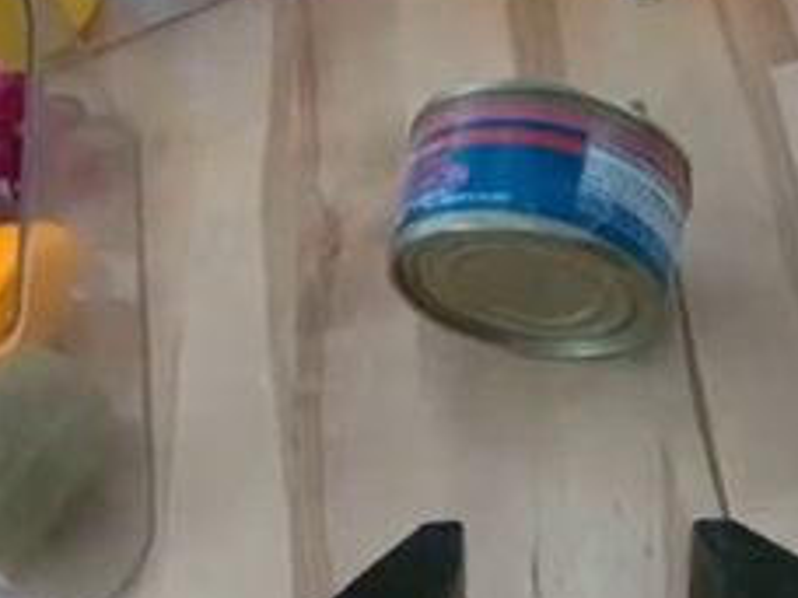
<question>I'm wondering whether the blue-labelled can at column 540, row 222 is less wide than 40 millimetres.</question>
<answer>No</answer>
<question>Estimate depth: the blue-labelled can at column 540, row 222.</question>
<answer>288 millimetres</answer>
